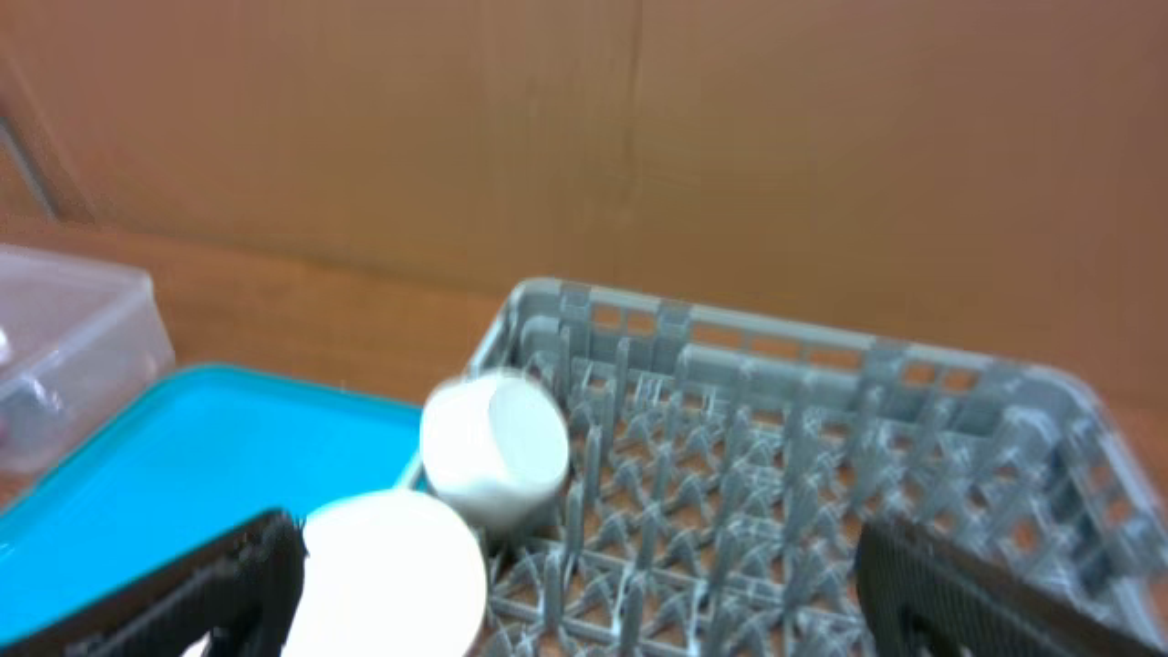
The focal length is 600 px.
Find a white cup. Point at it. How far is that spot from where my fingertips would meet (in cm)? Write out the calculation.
Where the fingertips would meet: at (577, 543), depth ≈ 9.5 cm
White cup: at (493, 420), depth ≈ 40.1 cm
Ahead = object depth - fingertip depth = 40.1 - 9.5 = 30.6 cm
Right of the fingertips ≈ -5.7 cm
Down from the fingertips ≈ 2.9 cm
Distance = sqrt(ahead^2 + right^2 + down^2) = sqrt(30.6^2 + (-5.7)^2 + 2.9^2) = 31.3 cm
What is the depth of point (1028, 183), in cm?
51.8
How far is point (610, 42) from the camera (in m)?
0.537
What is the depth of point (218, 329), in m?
0.670
